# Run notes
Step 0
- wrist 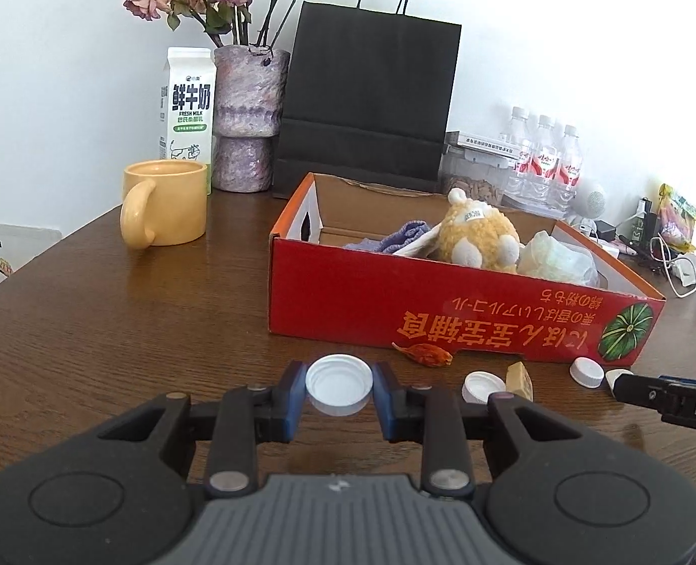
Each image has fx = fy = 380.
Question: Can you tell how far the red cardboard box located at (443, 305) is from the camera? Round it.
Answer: 23 centimetres

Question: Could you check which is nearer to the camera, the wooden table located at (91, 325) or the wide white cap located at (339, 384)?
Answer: the wide white cap

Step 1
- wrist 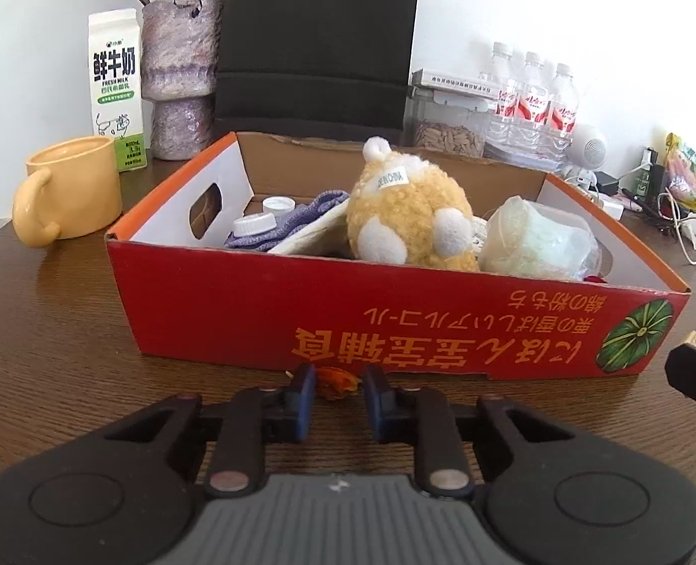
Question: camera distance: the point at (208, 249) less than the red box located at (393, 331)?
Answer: yes

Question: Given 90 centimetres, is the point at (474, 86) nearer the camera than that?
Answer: yes

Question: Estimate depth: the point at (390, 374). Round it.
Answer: 19 centimetres

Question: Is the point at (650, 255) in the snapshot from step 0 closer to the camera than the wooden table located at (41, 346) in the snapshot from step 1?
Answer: no

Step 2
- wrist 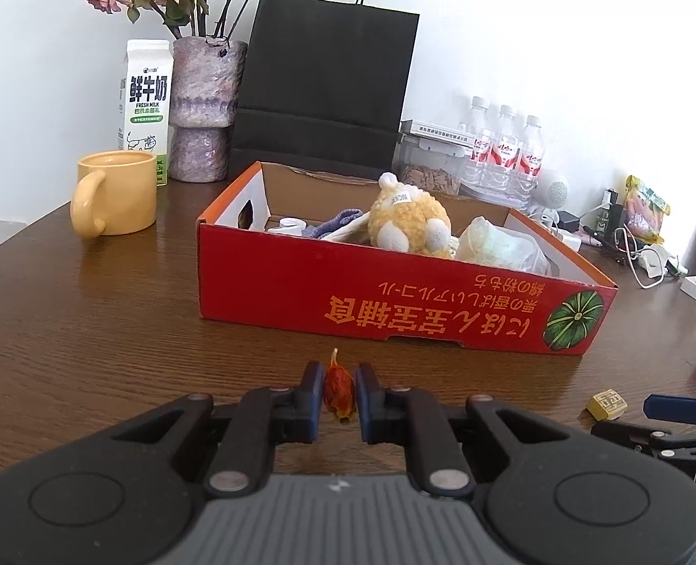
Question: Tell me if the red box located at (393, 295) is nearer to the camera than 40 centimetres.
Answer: yes

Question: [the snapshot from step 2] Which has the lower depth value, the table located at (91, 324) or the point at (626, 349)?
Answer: the table located at (91, 324)

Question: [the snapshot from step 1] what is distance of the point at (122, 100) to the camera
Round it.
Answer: 38 centimetres

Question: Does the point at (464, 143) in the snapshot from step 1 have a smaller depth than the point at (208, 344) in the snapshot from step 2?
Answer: no

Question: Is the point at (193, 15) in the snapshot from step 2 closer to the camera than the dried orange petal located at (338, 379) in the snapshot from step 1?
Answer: no

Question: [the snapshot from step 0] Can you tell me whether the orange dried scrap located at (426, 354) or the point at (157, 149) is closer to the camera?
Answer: the orange dried scrap located at (426, 354)

